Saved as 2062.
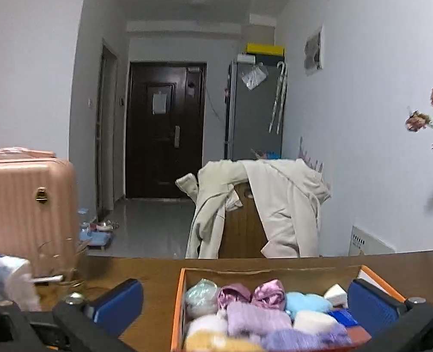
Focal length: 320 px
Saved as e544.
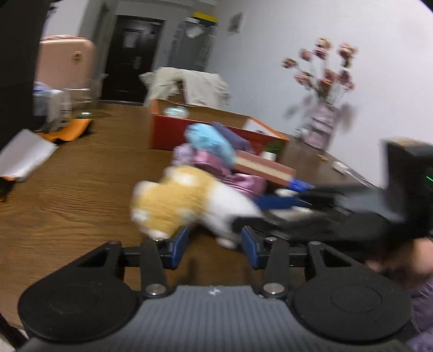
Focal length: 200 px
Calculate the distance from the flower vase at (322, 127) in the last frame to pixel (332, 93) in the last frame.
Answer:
approximately 0.20m
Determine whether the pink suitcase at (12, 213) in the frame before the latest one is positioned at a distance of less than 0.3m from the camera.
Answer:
no
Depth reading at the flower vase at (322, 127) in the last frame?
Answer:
approximately 0.89m
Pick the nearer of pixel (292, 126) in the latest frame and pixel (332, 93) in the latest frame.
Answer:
pixel (332, 93) in the latest frame
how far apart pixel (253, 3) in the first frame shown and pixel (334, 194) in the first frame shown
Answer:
approximately 2.60m
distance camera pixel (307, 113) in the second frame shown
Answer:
approximately 1.11m
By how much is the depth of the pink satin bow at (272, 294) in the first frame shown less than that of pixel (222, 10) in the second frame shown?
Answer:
1.94m
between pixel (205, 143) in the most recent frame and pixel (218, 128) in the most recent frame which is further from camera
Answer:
pixel (218, 128) in the most recent frame
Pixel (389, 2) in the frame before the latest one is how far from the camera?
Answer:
approximately 1.27m
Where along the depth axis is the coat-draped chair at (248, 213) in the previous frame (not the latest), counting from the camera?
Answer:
approximately 1.28m
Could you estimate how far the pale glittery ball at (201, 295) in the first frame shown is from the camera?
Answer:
approximately 0.47m
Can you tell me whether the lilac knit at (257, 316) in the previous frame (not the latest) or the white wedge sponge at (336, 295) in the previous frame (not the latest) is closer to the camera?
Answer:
the lilac knit
